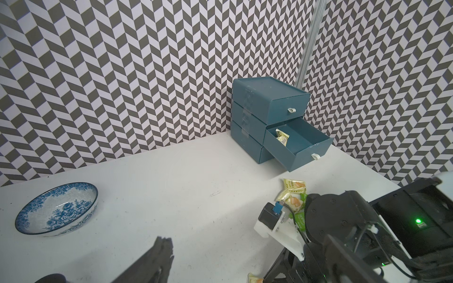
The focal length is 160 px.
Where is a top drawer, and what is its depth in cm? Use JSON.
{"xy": [277, 102], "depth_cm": 47.6}
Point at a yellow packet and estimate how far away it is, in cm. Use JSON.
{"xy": [293, 195], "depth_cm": 48.3}
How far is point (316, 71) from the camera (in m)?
0.814
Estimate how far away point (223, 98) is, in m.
0.677
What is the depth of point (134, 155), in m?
0.563
